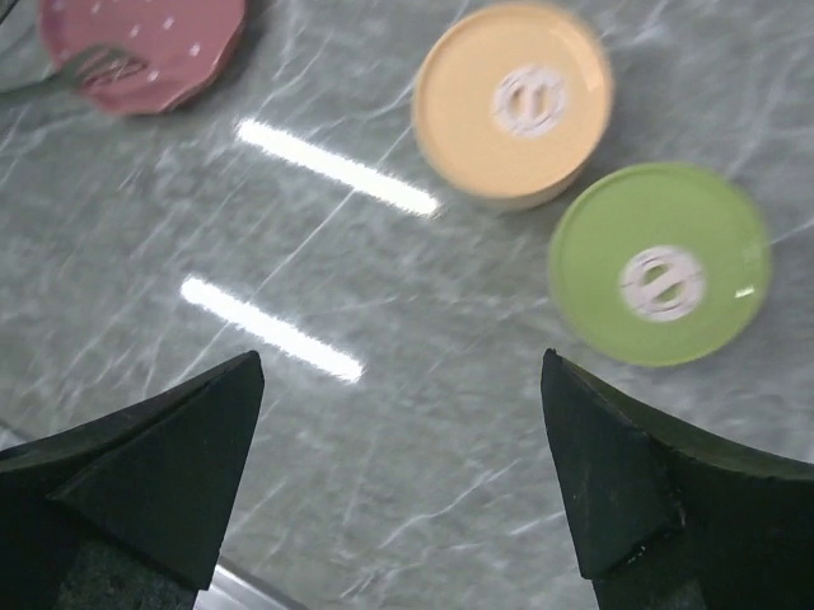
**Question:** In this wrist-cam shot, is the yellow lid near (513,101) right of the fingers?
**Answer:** yes

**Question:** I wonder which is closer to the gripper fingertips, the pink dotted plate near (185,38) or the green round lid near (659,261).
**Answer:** the green round lid

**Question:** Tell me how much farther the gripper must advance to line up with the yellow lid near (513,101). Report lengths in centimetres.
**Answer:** 20 cm

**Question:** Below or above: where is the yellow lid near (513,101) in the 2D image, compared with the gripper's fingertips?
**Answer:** above

